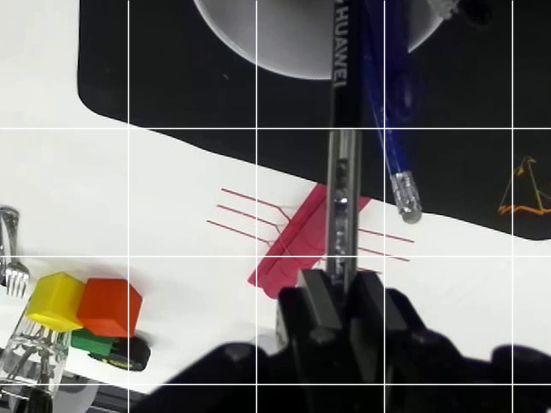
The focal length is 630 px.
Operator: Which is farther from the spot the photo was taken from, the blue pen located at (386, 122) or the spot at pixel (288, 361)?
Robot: the blue pen located at (386, 122)
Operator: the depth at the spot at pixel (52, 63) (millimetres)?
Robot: 407 millimetres
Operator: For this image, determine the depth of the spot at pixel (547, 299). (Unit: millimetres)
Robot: 573 millimetres
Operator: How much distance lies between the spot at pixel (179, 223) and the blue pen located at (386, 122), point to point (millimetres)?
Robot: 361 millimetres
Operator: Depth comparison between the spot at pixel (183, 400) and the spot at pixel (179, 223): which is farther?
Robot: the spot at pixel (179, 223)
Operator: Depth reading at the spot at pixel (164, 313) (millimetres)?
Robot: 738 millimetres
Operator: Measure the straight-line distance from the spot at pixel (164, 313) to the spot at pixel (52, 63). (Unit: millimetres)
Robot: 400 millimetres
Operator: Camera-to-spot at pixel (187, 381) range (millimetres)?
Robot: 108 millimetres
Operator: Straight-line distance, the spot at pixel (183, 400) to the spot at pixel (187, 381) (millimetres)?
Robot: 6 millimetres
